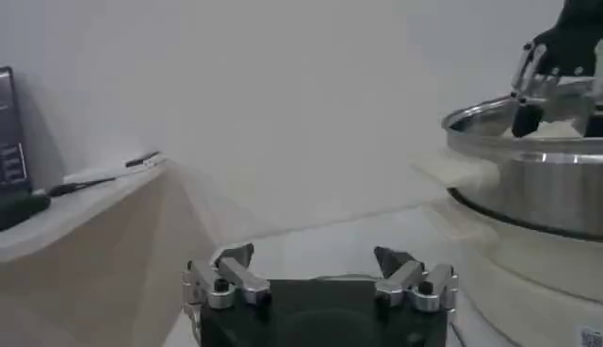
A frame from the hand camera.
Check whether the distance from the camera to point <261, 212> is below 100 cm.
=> Yes
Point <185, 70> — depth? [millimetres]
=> 601 mm
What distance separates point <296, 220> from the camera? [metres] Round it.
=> 0.69 m
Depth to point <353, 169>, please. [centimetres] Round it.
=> 64 cm
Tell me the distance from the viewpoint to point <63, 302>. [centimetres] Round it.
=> 79 cm
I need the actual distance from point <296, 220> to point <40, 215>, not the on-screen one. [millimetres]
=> 440 mm
